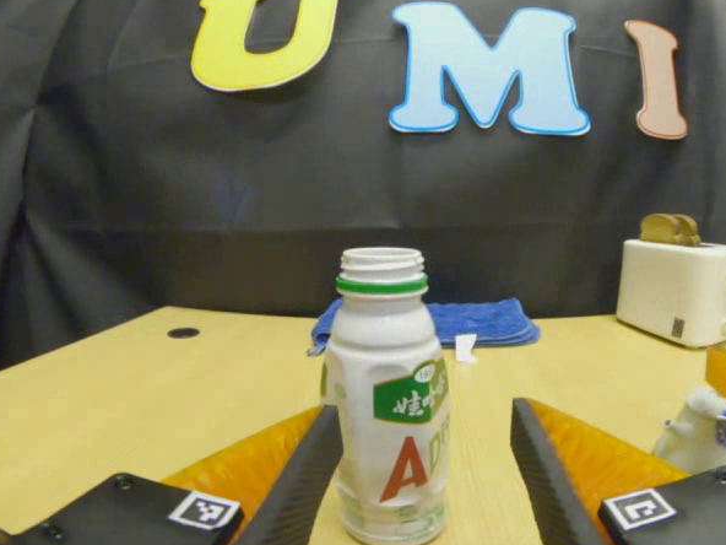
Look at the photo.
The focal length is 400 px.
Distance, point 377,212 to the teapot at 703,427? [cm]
Roughly 61.3 centimeters.
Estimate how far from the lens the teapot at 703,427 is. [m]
0.170 meters or so.
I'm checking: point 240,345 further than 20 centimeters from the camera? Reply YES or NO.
YES
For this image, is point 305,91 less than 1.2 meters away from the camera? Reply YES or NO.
YES
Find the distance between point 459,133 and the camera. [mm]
I'd estimate 655 millimeters.
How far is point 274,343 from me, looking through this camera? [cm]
Depth: 61.5 centimeters.
